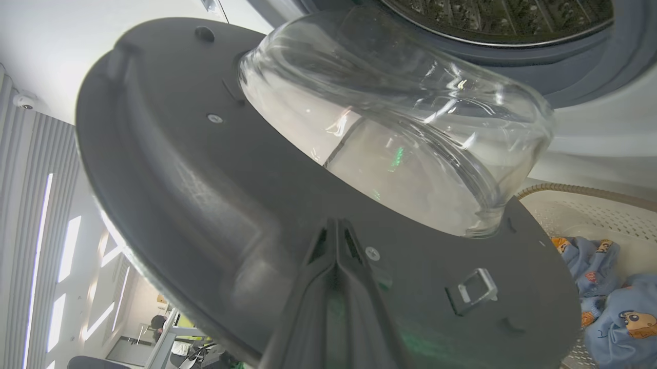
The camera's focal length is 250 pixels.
quick check: the surface at (591, 90) or the surface at (571, 145) closer to cam?
[a] the surface at (591, 90)
[b] the surface at (571, 145)
Answer: [a]
In the actual world, the surface at (455, 43) is how far from the surface at (571, 145)?
[a] 11.1 centimetres
[b] 20.7 centimetres
Answer: [b]
Estimate the distance from the camera to the surface at (455, 43).
[a] 75.2 centimetres
[b] 35.5 centimetres
Answer: [b]
How much distance separates the camera from the surface at (588, 225)?
[a] 17.5 centimetres
[b] 8.1 centimetres
[c] 81.1 centimetres
[d] 37.7 centimetres
Answer: [d]
Give the 3D distance separating the surface at (412, 17) and the surface at (588, 225).
[a] 41.7 centimetres
[b] 11.4 centimetres
[c] 79.8 centimetres
[d] 21.8 centimetres
Answer: [a]
